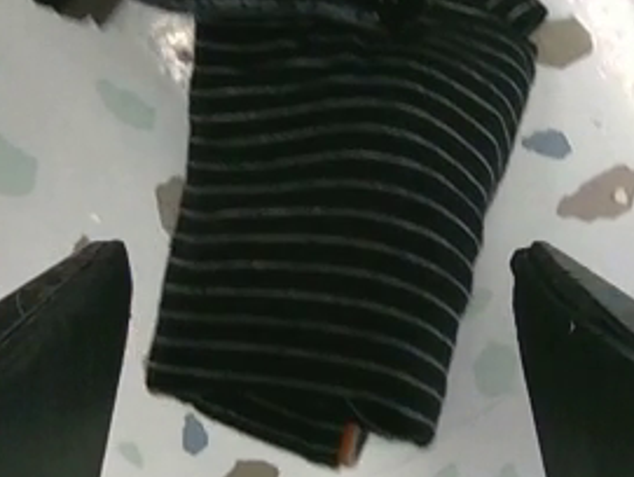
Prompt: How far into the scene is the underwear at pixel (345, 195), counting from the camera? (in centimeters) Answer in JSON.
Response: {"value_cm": 17.4}

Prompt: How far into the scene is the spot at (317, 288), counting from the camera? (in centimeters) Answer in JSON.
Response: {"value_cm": 17.3}

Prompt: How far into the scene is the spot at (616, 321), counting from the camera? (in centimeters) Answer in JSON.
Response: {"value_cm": 10.6}

